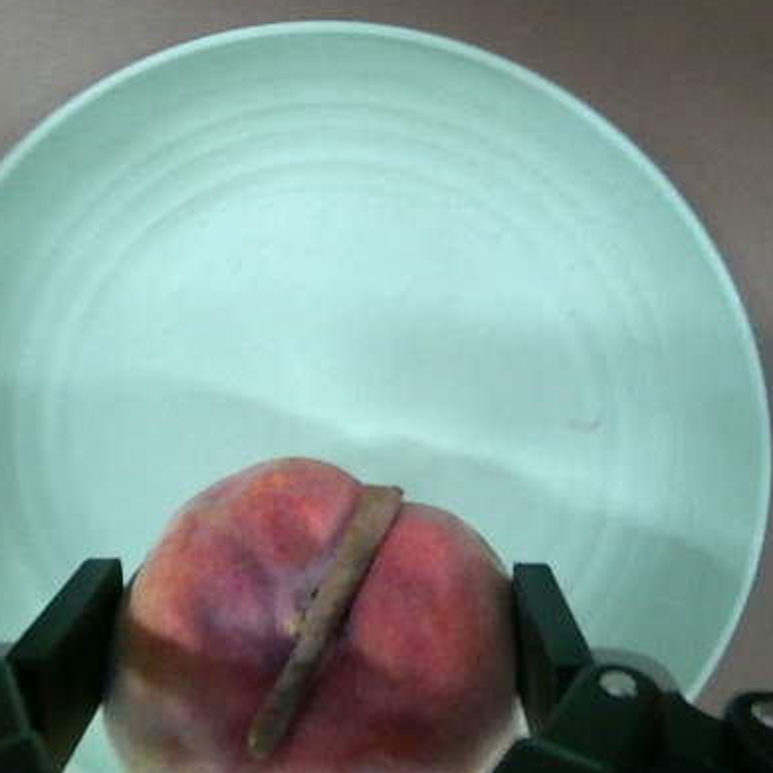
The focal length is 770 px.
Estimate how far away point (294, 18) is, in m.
0.213
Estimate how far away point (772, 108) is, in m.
0.208
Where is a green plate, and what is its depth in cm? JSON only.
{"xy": [357, 246], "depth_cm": 21.3}
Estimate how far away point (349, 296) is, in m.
0.215
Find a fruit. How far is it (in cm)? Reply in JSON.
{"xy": [405, 698], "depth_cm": 11.7}
